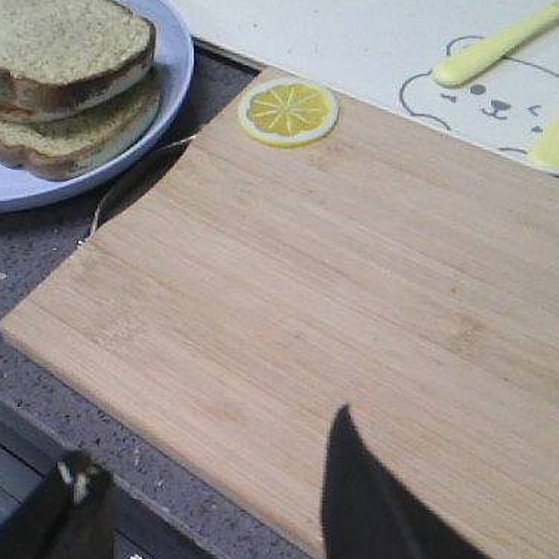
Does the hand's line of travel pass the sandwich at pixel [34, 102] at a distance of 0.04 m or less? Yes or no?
no

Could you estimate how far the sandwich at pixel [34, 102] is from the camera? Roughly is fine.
about 0.39 m

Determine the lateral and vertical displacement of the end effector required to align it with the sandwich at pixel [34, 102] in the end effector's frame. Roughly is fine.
0.09 m to the left, then 0.03 m up

